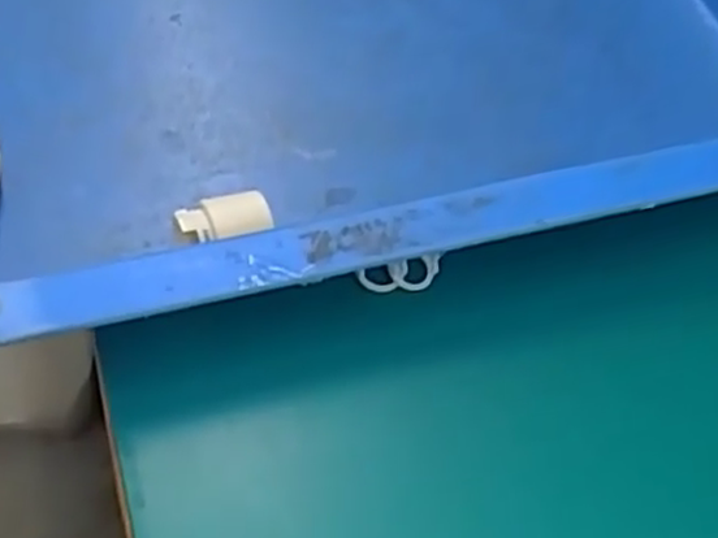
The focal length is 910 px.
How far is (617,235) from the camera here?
10.74 inches

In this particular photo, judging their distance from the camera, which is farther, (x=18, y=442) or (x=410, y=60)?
(x=18, y=442)

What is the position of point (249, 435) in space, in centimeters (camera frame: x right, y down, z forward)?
(-3.3, 5.1, 27.4)

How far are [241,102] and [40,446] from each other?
76.3 centimetres

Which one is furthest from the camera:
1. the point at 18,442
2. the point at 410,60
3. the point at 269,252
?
the point at 18,442

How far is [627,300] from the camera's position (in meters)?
0.285

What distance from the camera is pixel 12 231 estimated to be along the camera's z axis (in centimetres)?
27.2

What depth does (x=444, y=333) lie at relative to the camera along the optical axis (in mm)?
276

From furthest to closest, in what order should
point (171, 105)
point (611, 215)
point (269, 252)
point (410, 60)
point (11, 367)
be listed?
point (11, 367), point (410, 60), point (171, 105), point (611, 215), point (269, 252)

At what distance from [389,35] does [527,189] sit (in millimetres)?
108

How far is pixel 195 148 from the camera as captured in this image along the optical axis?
29.3 cm

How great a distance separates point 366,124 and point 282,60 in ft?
0.161

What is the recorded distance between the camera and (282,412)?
274mm

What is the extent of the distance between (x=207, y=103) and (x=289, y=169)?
1.58 inches

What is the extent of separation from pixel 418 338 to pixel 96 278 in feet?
0.328

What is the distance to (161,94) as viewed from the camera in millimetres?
303

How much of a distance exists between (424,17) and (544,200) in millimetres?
117

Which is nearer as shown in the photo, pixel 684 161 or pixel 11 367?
pixel 684 161

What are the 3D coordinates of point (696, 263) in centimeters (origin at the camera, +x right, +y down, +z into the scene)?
(10.3, -0.2, 28.8)

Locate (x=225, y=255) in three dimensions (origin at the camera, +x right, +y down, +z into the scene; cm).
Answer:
(-3.4, -0.3, 23.0)

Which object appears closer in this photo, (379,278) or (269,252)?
(269,252)

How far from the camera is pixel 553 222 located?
0.834ft

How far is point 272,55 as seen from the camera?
336 millimetres
